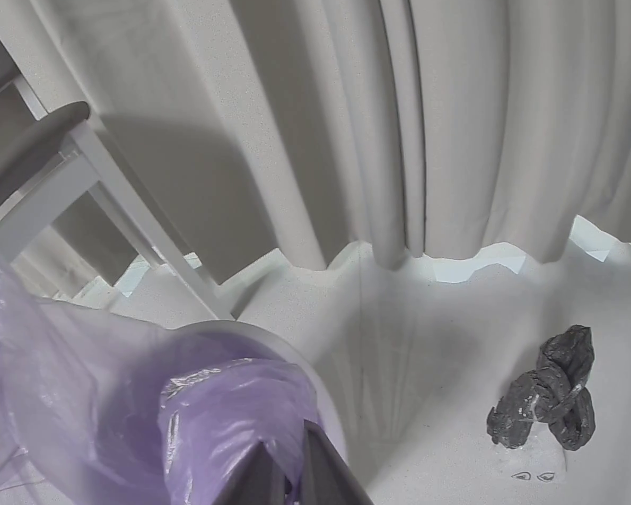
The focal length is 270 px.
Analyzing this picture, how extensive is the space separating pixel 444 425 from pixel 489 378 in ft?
0.311

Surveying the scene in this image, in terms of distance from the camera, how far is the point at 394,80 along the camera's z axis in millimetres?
286

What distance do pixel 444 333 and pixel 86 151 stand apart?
54.8cm

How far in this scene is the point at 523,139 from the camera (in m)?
0.319

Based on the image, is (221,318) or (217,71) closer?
(217,71)

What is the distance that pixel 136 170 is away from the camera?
36.9 cm

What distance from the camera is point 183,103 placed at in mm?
362

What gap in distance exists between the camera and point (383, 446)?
0.304 meters

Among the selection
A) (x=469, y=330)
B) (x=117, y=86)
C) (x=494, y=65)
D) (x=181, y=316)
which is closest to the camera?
(x=494, y=65)

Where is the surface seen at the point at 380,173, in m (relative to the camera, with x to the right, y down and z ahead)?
(0.089, -0.108, 0.369)

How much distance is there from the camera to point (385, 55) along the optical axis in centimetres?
26.5

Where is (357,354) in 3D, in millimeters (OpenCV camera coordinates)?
(68, 158, 412)

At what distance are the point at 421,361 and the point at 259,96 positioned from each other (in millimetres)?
422

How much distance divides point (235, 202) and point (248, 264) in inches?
5.88

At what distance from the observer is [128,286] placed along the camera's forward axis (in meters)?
0.701

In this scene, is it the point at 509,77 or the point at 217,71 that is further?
the point at 217,71

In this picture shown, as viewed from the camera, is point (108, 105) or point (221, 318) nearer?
point (108, 105)

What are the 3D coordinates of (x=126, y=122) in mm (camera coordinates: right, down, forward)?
(-268, -196, 327)

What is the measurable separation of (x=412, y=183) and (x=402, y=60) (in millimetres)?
165

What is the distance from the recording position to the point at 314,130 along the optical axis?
38.4 centimetres

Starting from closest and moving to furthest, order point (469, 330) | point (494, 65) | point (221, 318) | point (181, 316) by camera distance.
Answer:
point (494, 65), point (469, 330), point (221, 318), point (181, 316)

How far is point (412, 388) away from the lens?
1.156ft

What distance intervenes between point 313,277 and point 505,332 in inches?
14.12
